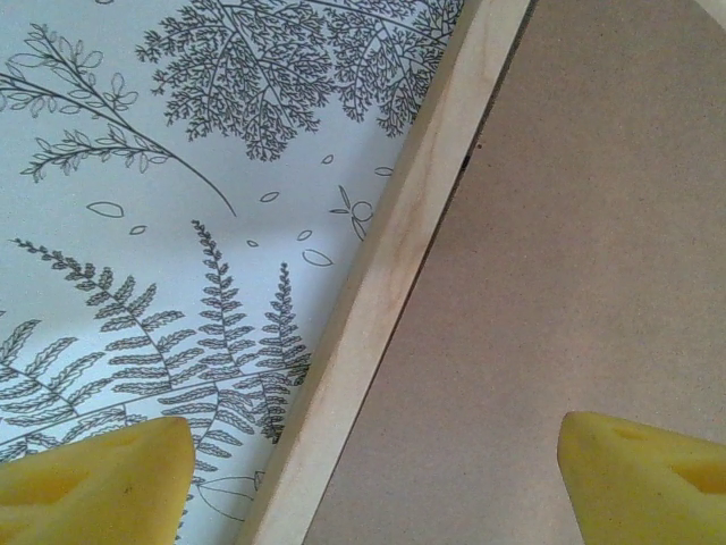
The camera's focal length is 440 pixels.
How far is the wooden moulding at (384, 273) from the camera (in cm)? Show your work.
Physical size ≈ 1.8 cm
Endpoints: (358, 262), (412, 285)
Apparent size = √((412 - 358)² + (285 - 262)²) = 59 px
Depth = focal length × physical size / apparent size = 440 × 1.8 / 59 = 13.4 cm
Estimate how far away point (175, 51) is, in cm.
12.0
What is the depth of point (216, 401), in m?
0.133
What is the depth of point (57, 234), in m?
0.115
